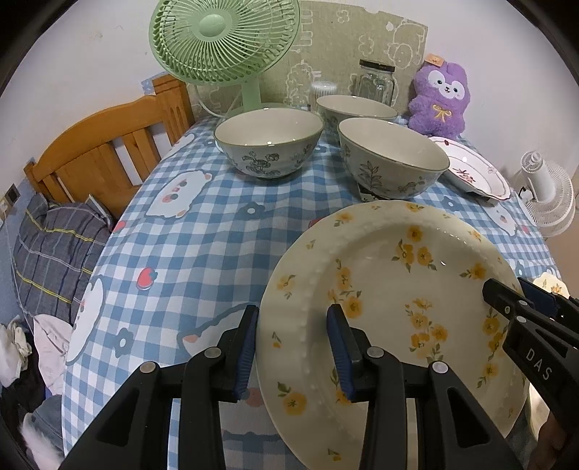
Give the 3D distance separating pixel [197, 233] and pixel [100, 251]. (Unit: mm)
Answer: 608
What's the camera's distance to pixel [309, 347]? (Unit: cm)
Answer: 10.4
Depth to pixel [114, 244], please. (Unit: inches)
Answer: 8.3
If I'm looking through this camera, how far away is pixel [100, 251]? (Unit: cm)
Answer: 52.5
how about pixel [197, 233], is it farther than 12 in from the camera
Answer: no
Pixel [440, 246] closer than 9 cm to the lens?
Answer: no
